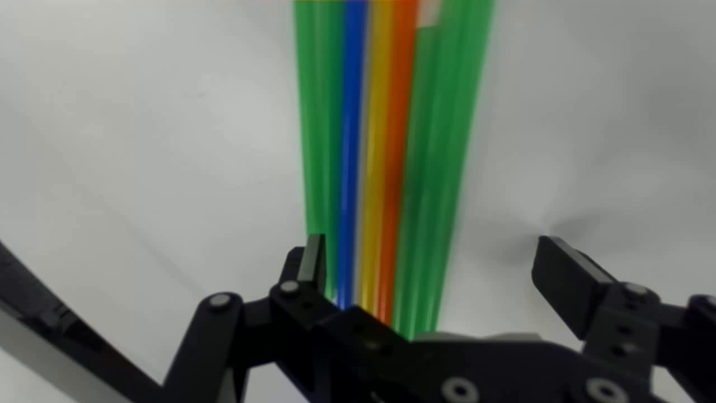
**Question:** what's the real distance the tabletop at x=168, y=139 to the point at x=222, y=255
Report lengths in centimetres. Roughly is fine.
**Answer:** 7

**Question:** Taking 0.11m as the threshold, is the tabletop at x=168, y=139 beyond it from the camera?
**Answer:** yes

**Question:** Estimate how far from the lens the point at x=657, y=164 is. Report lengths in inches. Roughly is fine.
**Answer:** 5

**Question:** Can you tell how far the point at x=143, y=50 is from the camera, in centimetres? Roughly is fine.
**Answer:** 17

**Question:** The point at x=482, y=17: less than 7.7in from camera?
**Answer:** yes

